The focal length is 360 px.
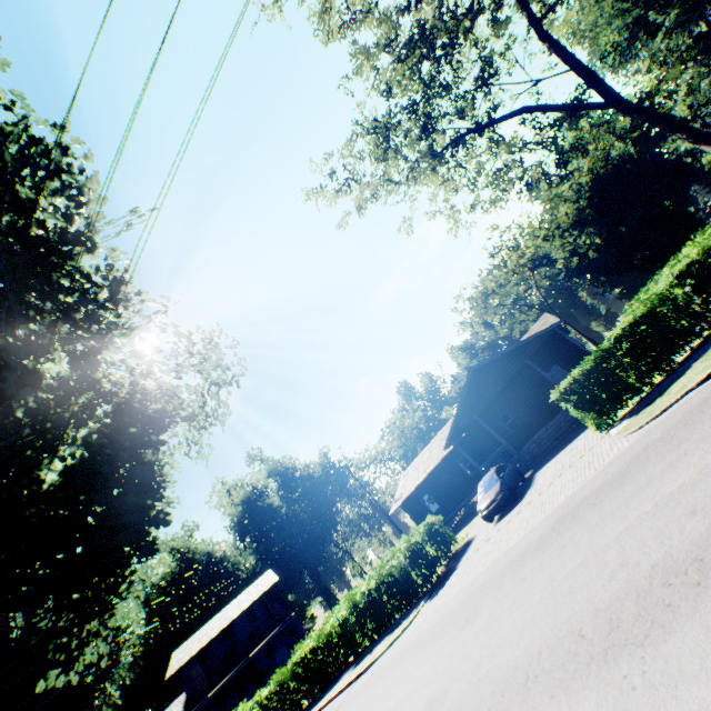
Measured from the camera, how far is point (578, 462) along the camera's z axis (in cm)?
1300

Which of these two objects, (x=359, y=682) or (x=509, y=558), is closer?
(x=509, y=558)

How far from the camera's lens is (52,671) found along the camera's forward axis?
12.1m

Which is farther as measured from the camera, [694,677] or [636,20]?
[636,20]

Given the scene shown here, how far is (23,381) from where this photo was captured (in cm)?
930

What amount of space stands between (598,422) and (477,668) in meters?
9.58

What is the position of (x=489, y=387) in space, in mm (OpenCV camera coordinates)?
(8890, 2103, 23609)

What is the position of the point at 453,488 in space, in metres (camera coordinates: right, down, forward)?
(8.30, 11.21, 30.02)

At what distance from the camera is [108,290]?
985 cm

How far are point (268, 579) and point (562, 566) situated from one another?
3898 centimetres

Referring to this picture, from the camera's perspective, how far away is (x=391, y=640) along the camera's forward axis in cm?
1455

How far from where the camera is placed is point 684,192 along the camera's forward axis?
155 ft

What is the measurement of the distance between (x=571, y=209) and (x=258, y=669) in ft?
192

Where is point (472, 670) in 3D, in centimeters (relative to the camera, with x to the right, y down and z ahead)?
(227, 609, 688)

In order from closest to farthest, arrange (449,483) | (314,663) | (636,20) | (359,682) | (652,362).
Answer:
(652,362), (359,682), (314,663), (449,483), (636,20)

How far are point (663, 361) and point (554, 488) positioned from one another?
574 cm

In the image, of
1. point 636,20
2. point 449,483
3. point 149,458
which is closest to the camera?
point 149,458

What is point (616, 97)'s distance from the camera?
15.2 meters

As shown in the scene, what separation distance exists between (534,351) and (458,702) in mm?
20255

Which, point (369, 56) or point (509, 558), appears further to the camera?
point (369, 56)

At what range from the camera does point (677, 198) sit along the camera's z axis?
47875 millimetres

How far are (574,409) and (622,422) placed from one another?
151 cm

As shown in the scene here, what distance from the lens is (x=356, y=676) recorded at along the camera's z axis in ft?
48.6
